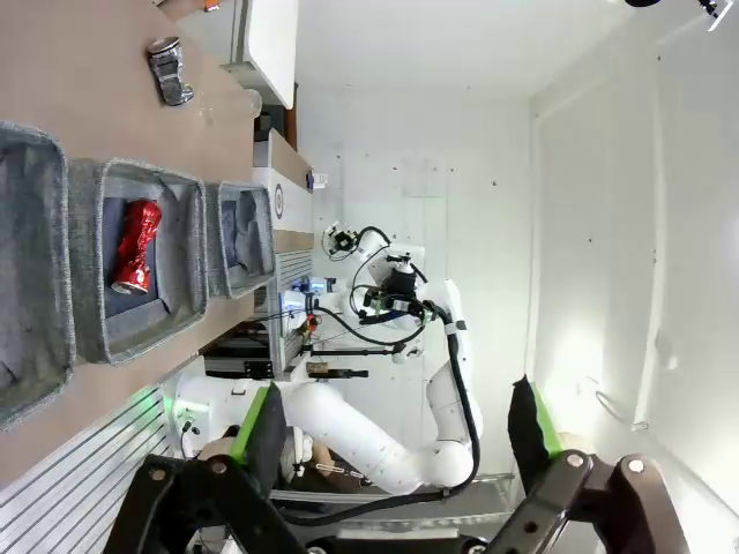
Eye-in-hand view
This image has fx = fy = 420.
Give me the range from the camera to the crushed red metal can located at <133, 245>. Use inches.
19

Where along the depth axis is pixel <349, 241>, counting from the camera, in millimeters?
2001

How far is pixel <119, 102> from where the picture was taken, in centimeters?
46

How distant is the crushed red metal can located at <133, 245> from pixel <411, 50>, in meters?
2.93

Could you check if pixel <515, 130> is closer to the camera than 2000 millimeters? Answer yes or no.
No

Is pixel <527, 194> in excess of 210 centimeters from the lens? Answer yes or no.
Yes

